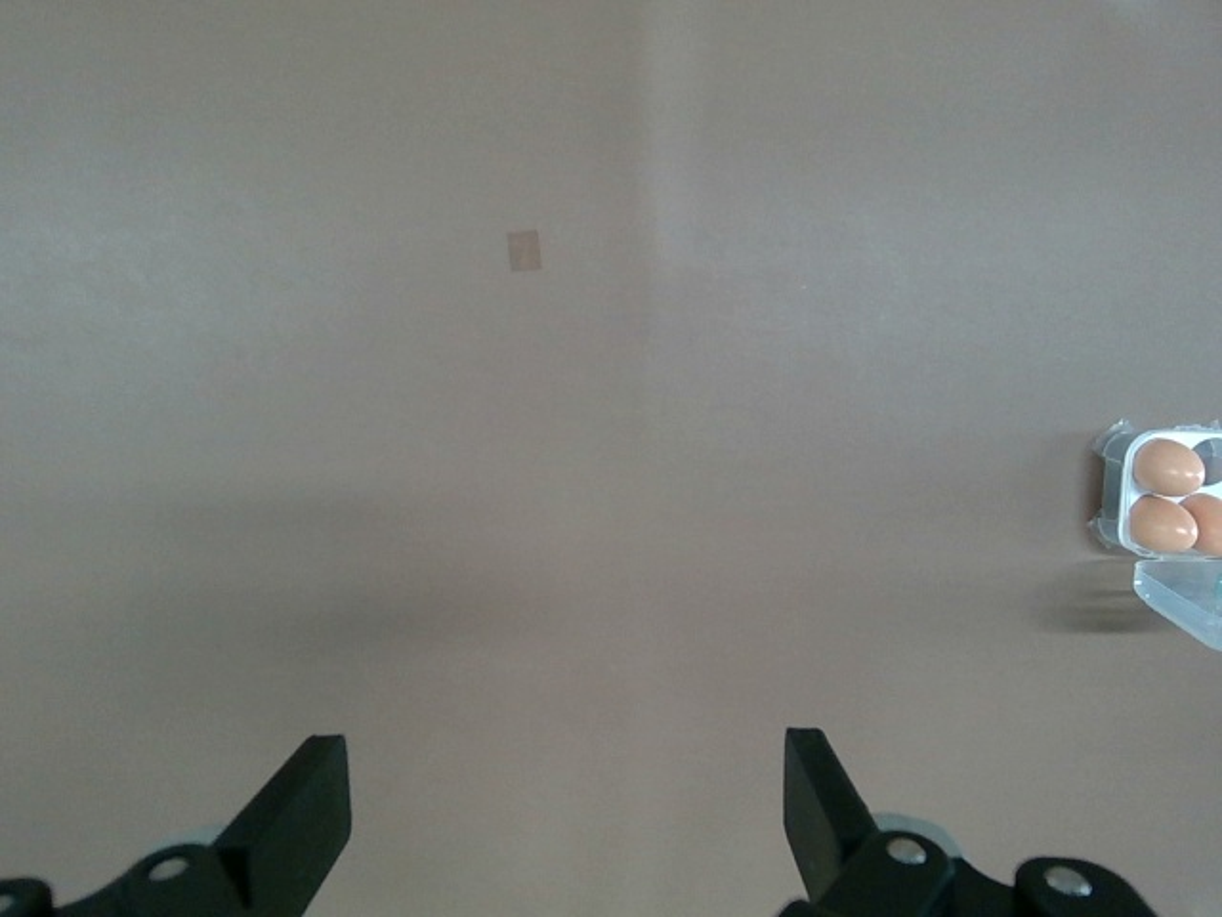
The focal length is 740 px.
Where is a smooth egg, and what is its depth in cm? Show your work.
Location: (1159, 524)
Opposite edges: (1152, 548), (1175, 502)
Size in the image = sqrt((1175 - 1152)**2 + (548 - 502)**2) = 51 px
True size ~ 3.9 cm
Depth = focal length * true size / size in the image = 740 * 3.9 / 51 = 56.6 cm
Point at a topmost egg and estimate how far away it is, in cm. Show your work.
Location: (1169, 469)
Opposite edges: (1161, 492), (1177, 444)
Size in the image = sqrt((1177 - 1161)**2 + (492 - 444)**2) = 51 px
True size ~ 3.9 cm
Depth = focal length * true size / size in the image = 740 * 3.9 / 51 = 56.6 cm
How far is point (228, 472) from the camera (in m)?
0.581
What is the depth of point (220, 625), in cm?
59.8
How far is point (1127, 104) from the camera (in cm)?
56.7
